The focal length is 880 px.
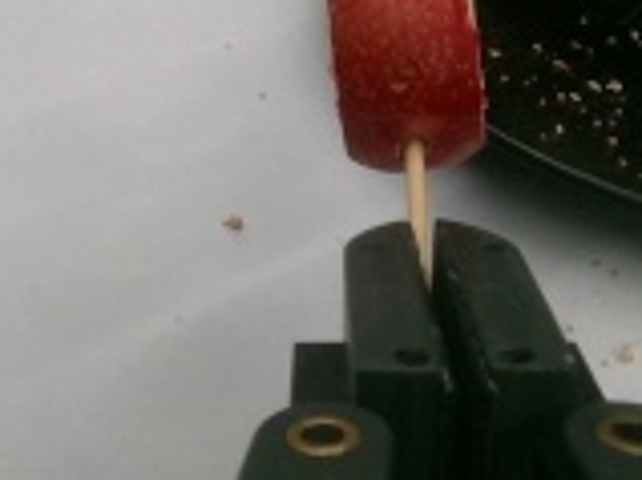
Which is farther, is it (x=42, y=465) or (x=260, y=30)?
(x=260, y=30)

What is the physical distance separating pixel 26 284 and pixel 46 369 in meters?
0.023

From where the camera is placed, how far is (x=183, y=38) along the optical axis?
0.246 metres

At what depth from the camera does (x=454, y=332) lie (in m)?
0.089

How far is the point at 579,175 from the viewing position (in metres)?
0.185

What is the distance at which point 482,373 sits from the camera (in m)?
0.078

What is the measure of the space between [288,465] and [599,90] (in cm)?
18.9

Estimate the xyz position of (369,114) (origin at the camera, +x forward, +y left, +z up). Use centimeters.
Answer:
(10.9, -0.6, 1.6)

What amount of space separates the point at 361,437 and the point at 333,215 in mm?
134

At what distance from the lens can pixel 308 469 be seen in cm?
6.7

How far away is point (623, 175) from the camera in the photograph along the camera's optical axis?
0.194 meters

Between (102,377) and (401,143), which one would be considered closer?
(401,143)

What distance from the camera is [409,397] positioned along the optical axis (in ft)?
0.258

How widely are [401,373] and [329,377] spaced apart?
10 millimetres

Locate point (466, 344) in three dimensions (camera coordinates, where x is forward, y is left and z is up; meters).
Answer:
(0.085, -0.014, -0.010)

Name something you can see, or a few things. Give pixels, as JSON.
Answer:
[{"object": "skewer", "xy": [413, 191]}]

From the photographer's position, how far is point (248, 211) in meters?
0.202

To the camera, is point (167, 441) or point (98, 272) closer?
point (167, 441)
